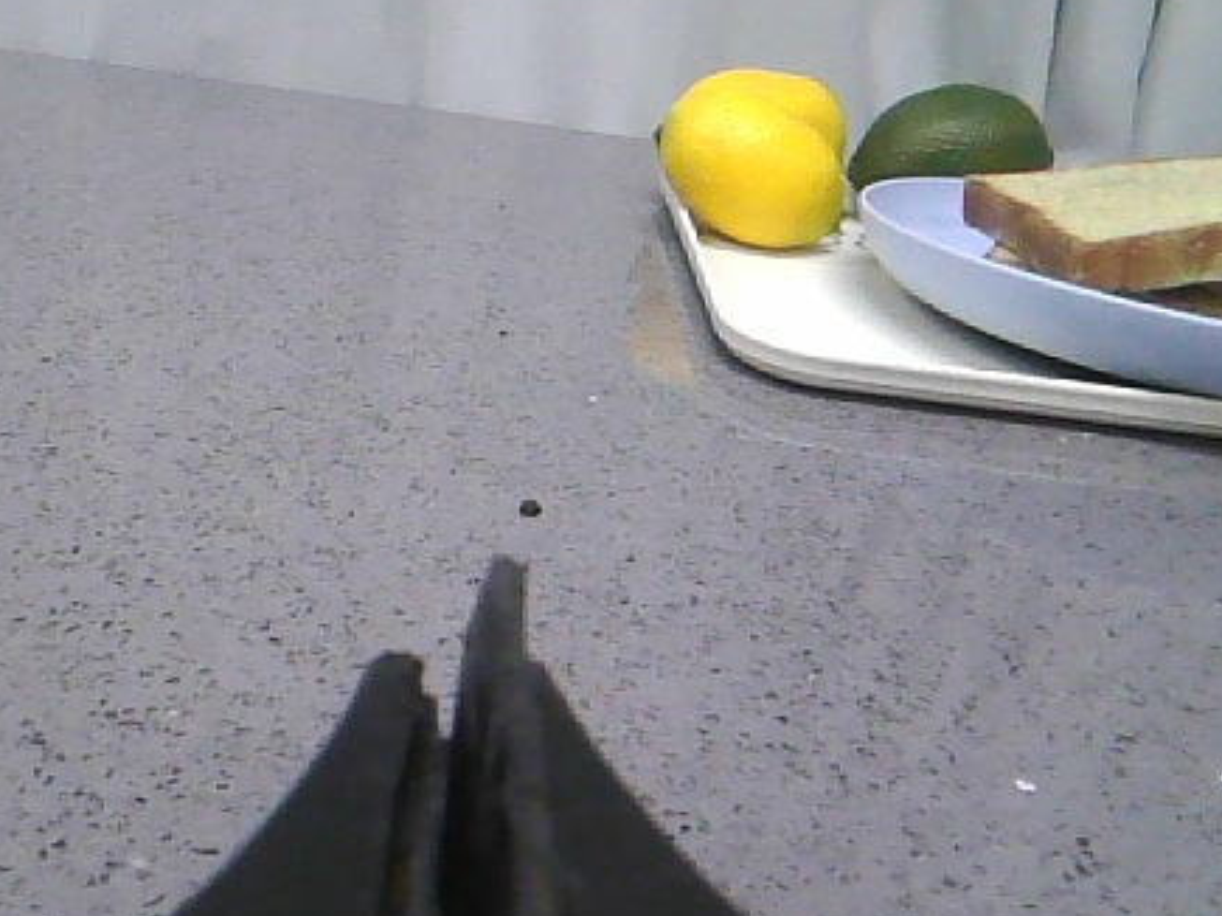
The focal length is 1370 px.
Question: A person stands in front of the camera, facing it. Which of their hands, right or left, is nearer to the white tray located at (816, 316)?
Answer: left

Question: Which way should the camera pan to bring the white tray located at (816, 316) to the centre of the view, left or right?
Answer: right

